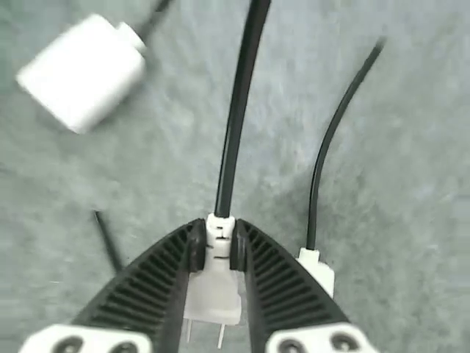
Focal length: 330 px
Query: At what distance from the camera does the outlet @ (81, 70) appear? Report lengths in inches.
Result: 6.7 inches
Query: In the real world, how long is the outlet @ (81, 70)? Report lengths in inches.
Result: 2.5 inches
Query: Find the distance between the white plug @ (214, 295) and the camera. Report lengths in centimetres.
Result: 12.6 centimetres
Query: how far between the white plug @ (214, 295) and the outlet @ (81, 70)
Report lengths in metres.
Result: 0.129 metres
